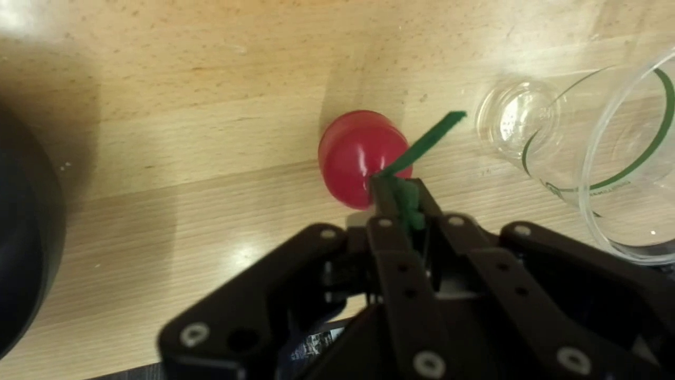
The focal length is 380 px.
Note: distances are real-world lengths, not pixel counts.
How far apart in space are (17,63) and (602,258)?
0.877ft

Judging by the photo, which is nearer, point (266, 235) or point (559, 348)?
point (559, 348)

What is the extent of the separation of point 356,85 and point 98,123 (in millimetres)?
145

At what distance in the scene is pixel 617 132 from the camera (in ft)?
0.88

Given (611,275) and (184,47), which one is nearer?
(611,275)

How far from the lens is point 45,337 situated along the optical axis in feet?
0.81

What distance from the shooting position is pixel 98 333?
0.25 metres

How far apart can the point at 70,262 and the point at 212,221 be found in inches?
3.44

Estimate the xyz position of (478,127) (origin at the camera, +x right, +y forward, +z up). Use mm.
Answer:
(89, 249, 38)

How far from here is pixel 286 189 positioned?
241mm

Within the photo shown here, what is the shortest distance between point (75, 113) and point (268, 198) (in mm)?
113

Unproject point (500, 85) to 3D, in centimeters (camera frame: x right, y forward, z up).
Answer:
(10.0, 24.2, 6.3)

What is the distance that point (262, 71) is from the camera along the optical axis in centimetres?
21.7

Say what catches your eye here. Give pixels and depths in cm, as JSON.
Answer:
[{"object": "radish", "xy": [355, 155], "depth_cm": 20.4}]

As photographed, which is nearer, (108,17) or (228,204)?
(108,17)

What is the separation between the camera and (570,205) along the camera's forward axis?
281 millimetres

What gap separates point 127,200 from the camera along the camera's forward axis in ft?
0.74

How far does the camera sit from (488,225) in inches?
10.81
